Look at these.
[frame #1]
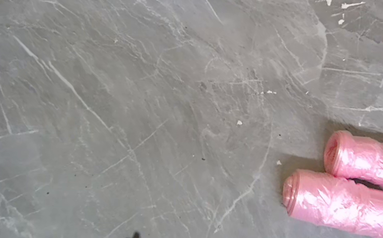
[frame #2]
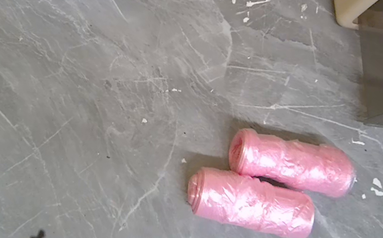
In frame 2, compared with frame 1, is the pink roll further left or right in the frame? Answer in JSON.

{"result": "left"}

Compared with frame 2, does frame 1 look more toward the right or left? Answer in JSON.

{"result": "left"}

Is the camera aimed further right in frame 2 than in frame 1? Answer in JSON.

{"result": "yes"}

